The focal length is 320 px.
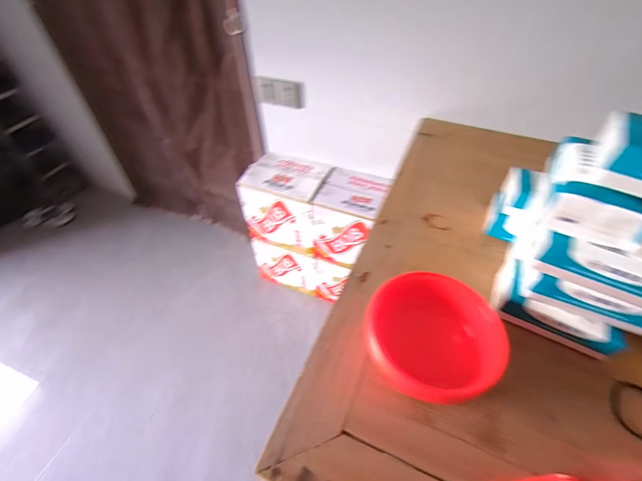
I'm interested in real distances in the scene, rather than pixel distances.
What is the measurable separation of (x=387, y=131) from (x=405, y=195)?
0.553 metres

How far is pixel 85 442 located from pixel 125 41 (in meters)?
1.507

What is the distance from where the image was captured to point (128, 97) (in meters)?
1.616

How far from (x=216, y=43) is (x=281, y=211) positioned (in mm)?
616

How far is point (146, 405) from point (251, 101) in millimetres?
1249

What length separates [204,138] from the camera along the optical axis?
1.426 m

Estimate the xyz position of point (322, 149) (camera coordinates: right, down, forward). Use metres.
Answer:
(0.006, -0.349, 1.214)

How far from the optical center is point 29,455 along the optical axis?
116.0 centimetres

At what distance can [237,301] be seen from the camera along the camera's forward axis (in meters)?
1.552

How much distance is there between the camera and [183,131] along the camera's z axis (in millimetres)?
1456

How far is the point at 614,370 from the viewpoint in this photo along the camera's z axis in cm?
46.2

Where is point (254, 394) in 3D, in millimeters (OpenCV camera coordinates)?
(-272, 626, 1286)

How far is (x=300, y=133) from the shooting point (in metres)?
1.180

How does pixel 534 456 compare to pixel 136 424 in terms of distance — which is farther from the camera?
pixel 136 424

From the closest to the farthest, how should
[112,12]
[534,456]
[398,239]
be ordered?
[534,456] → [398,239] → [112,12]

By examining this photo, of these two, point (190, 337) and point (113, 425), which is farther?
point (190, 337)

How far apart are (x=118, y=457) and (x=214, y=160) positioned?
126.0 cm

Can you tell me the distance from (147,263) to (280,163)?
1073mm

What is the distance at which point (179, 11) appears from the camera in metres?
1.040

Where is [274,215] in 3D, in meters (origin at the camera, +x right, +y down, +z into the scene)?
(-0.183, -0.097, 1.238)

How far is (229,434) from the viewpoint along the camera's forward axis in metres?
1.189

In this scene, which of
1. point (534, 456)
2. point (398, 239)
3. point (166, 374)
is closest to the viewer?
point (534, 456)
